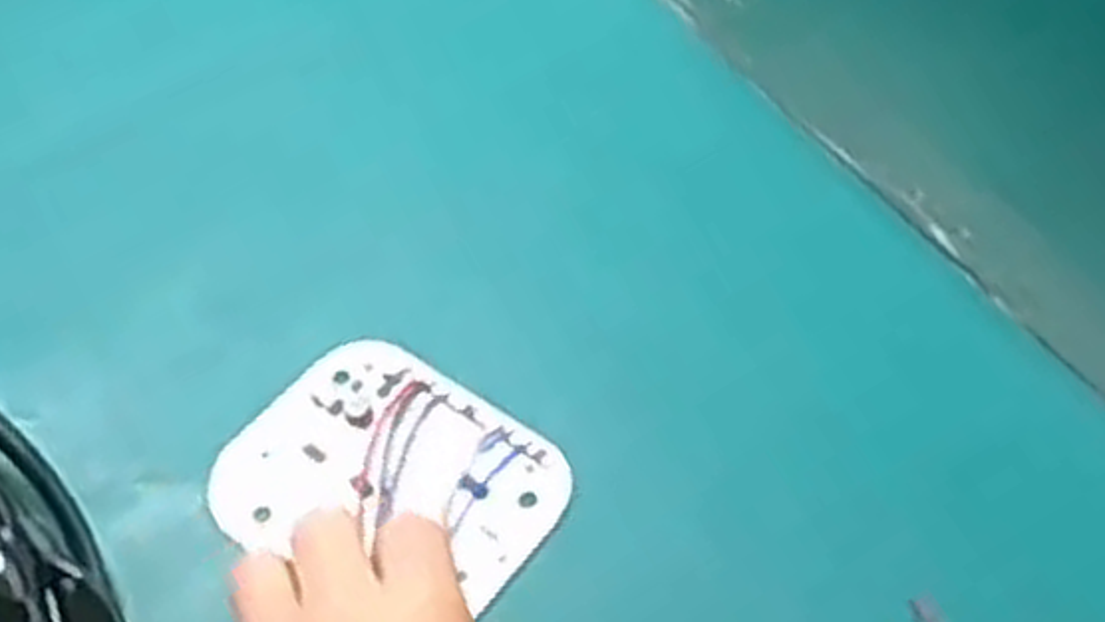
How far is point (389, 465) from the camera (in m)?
0.460
